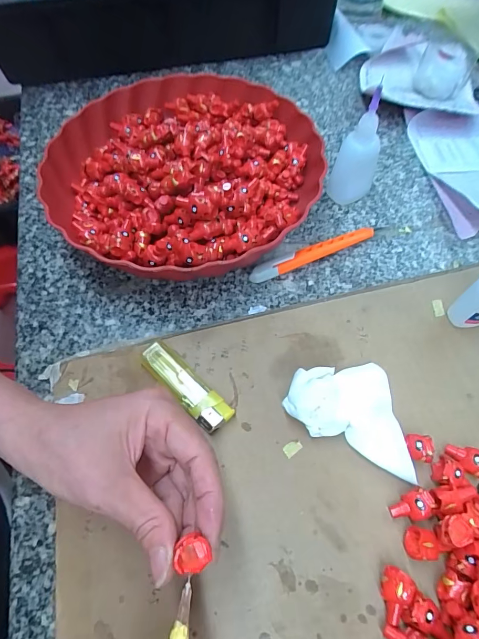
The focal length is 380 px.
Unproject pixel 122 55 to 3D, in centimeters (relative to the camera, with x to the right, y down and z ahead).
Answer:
(-14.2, -31.9, 45.8)

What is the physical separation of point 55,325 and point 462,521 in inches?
12.38

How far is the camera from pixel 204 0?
0.41m

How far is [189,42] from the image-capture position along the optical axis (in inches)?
17.90

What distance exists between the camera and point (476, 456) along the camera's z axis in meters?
0.24

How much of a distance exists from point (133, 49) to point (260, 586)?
1.797 feet

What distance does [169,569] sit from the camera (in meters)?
0.17

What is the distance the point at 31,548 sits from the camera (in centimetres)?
23.7

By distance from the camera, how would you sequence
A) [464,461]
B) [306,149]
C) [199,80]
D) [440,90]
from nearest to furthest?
[464,461], [306,149], [199,80], [440,90]

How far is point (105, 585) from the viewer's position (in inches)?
8.79

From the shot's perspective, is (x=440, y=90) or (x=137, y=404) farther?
(x=440, y=90)

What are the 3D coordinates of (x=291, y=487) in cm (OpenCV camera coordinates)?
(3.4, 10.8, 24.4)

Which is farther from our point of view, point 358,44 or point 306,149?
point 358,44

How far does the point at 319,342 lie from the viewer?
291 millimetres

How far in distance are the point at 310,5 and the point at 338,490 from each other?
546mm

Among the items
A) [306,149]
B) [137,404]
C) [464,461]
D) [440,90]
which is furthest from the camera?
[440,90]

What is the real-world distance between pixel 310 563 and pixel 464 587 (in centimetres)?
8.2

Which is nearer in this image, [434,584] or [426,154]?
[434,584]

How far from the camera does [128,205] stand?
0.33 meters

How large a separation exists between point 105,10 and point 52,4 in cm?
5.2

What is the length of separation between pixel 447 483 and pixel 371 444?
48 millimetres

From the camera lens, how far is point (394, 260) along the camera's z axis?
1.107 ft

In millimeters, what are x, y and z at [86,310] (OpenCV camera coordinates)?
(-129, -8, 320)
